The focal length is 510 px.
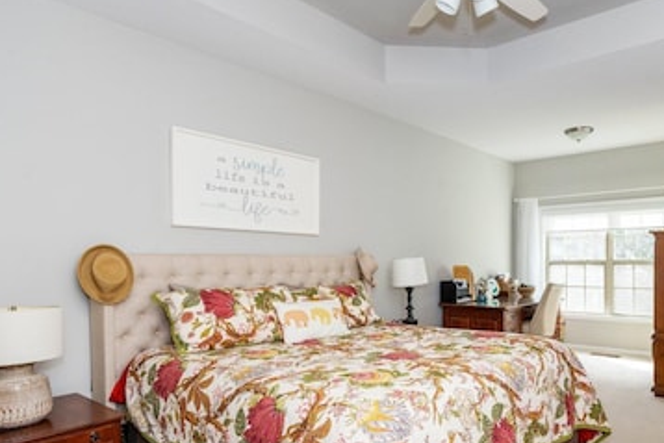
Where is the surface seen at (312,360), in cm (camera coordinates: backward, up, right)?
(-242, -67, -8)

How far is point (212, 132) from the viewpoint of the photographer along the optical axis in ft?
11.7

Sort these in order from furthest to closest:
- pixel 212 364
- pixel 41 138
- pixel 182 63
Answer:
pixel 182 63, pixel 41 138, pixel 212 364

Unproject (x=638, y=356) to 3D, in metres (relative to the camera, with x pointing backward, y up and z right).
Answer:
(-5.66, -1.67, 3.81)

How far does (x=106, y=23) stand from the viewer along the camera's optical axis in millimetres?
3199

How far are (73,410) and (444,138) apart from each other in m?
4.32

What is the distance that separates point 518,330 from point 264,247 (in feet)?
9.48

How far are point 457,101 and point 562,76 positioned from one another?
924 mm

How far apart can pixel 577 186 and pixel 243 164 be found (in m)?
4.61

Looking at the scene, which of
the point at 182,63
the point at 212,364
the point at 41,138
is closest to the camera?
the point at 212,364

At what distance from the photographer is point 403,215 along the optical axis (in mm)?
4919

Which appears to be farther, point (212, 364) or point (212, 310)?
point (212, 310)

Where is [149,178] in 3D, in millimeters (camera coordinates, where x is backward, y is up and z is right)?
(-3278, 237, -1060)

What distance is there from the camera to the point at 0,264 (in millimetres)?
2732

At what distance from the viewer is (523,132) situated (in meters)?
5.32

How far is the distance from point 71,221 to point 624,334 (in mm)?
6040

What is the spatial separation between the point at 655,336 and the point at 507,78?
263 centimetres

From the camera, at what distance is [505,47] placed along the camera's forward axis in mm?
3885

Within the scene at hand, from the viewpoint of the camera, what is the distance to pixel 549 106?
443 centimetres

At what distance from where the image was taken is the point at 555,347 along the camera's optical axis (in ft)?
8.82

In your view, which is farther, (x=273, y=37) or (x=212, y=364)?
(x=273, y=37)

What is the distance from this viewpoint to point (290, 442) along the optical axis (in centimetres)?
171
